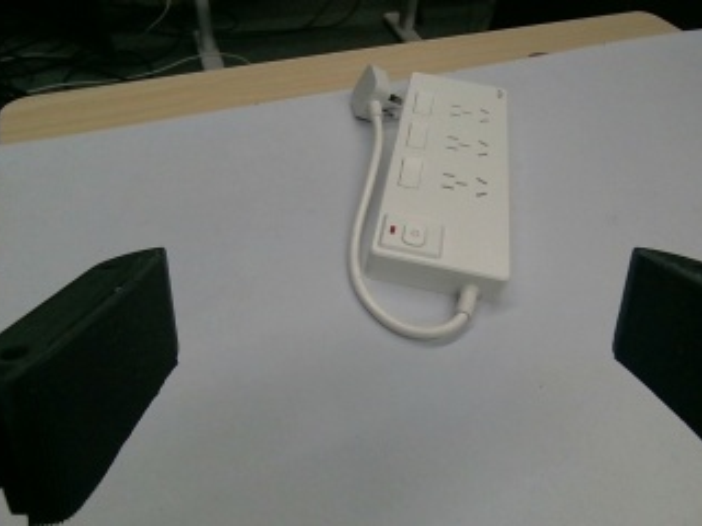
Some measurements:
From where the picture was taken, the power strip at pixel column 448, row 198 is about 31.9 cm away.
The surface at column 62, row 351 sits 6.5 cm from the camera.
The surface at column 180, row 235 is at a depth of 31.1 cm.
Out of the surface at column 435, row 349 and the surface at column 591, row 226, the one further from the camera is the surface at column 591, row 226.
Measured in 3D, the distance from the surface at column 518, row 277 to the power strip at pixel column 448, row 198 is 7.0 cm.
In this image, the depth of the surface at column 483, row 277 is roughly 28.2 cm.
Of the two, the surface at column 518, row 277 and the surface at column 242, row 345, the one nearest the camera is the surface at column 242, row 345.
